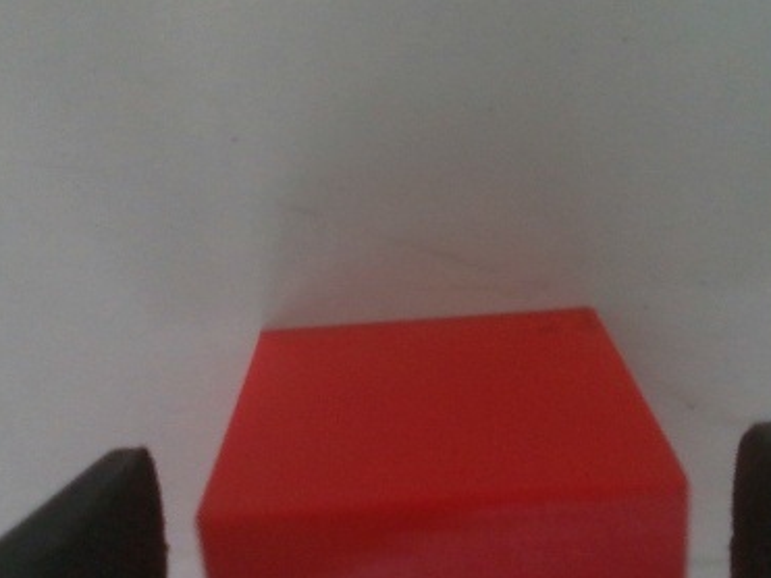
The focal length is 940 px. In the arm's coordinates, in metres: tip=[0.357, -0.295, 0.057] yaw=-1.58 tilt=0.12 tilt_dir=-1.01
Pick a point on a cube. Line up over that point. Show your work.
Cube: pixel (443, 468)
Going straight down, the gripper lands at: (458, 516)
Offset right in the picture: about -0.002 m
Offset up in the picture: about 0.014 m
Picture right, in the arm's axes = (cos(yaw), sin(yaw)) = (cos(-1.58), sin(-1.58)) = (-0.009, -1.000)
Picture up, in the arm's axes = (-sin(yaw), cos(yaw)) = (1.000, -0.009)
Move = offset right * picture right + offset up * picture up = -0.002 * (-0.009, -1.000) + 0.014 * (1.000, -0.009) = (0.014, 0.002) m
New position = tip + move = (0.357, -0.295) + (0.014, 0.002) = (0.371, -0.293) m
Length of the move = sqrt(0.014^2 + 0.002^2) = 0.014 m
Lined up already (within 0.02 m)? 0.014 < 0.02, so yes
